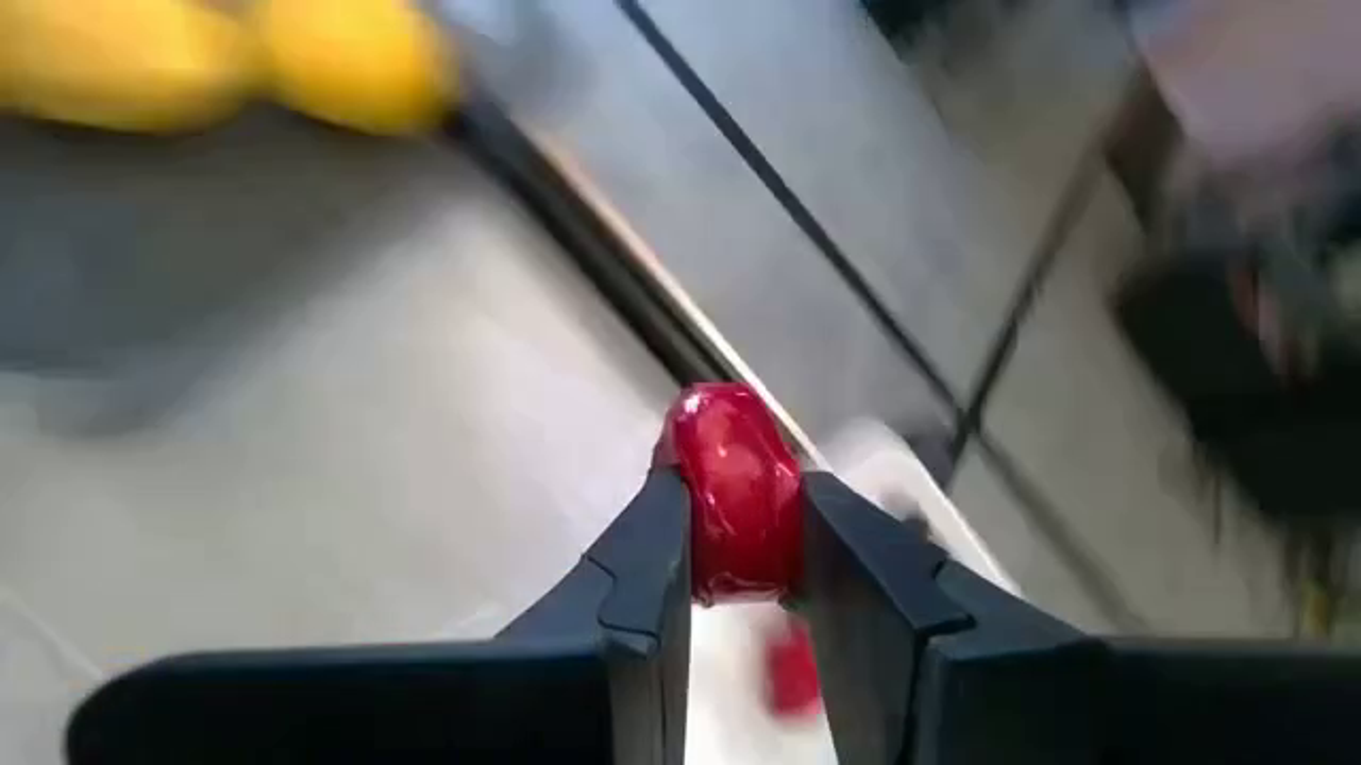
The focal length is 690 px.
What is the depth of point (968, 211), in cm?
234.7
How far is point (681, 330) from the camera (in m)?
0.319
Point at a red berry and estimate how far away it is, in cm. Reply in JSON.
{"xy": [738, 489], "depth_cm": 9.9}
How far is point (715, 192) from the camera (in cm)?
167.0
